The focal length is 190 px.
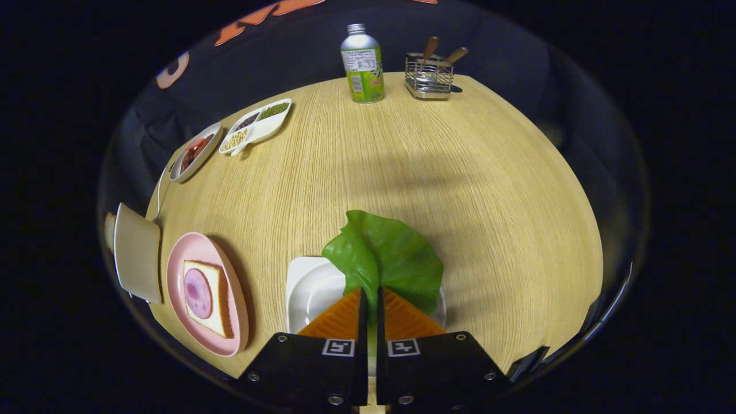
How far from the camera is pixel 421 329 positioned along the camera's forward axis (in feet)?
0.267

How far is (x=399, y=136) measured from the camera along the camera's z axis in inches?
9.03

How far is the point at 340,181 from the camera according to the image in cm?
20.8

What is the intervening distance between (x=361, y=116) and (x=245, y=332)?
369 mm

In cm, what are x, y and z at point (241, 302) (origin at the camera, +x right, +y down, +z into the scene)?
(-13.7, 10.5, 13.9)

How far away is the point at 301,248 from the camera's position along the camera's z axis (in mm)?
179

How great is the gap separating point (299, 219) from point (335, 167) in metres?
0.084

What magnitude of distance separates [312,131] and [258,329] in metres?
0.317

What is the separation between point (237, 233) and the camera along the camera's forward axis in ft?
0.640

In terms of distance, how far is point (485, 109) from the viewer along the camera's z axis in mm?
251

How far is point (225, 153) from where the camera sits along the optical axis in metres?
0.280

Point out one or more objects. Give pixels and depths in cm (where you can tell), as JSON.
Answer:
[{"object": "green bottle", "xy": [362, 63]}, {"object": "wire rack", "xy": [428, 77]}, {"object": "white tray", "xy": [307, 287], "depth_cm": 15.7}, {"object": "small oval dish", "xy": [196, 150]}, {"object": "pink plate", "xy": [198, 250]}]

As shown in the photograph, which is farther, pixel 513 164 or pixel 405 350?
pixel 513 164

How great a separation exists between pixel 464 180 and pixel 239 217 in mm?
284

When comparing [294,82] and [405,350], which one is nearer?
[405,350]

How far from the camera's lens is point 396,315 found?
0.099 meters

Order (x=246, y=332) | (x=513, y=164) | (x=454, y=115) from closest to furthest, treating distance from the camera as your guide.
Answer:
(x=246, y=332), (x=513, y=164), (x=454, y=115)

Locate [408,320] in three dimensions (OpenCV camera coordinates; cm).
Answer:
(2.0, 7.1, 9.2)
